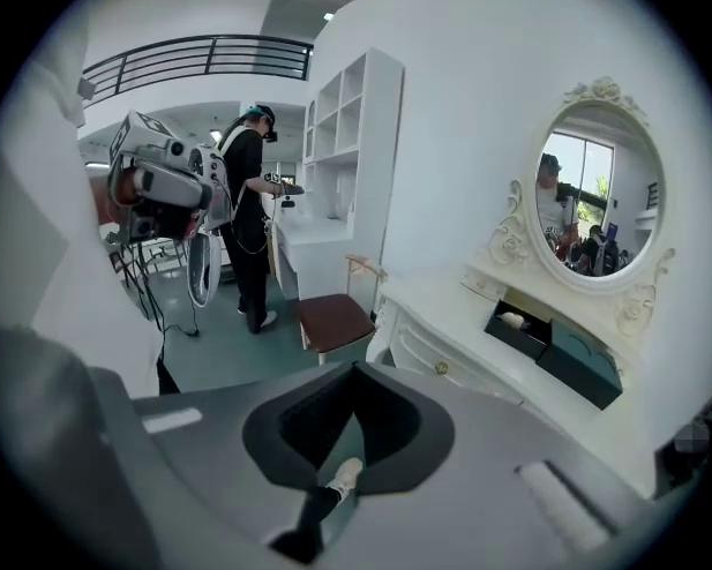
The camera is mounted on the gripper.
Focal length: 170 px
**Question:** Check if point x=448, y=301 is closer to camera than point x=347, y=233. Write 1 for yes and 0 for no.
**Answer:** 1

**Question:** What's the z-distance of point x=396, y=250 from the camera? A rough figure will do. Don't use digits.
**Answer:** one thousand one hundred thirty millimetres

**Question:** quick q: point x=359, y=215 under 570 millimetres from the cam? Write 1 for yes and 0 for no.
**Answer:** 0

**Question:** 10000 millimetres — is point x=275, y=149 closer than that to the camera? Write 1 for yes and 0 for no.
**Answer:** 1

